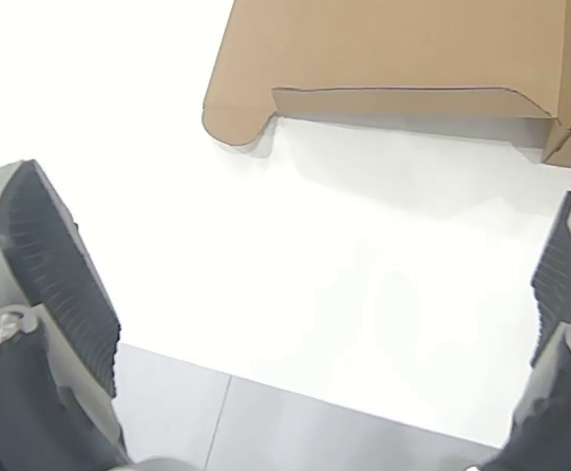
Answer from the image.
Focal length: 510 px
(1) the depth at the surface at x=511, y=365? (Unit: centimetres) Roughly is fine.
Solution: 35
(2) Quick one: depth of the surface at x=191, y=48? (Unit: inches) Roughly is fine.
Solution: 17
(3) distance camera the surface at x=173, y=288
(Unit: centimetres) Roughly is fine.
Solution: 40
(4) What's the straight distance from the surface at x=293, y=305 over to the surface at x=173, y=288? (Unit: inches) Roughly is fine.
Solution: 4
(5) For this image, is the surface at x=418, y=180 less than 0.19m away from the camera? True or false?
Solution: false
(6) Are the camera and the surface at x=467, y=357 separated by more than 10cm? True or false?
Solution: true
